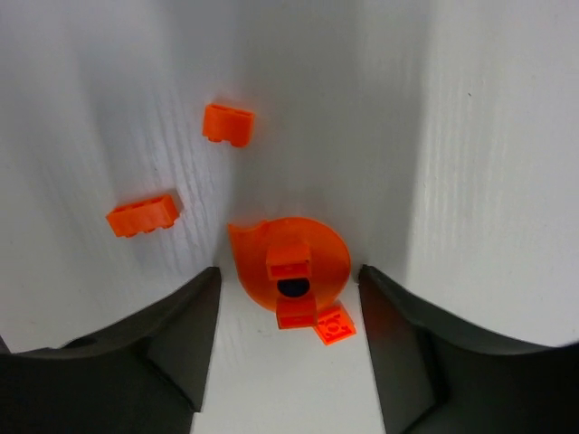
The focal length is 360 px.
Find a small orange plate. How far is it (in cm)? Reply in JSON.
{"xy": [334, 325], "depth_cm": 16.0}
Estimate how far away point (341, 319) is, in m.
0.158
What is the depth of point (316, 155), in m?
0.128
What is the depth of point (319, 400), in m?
0.188
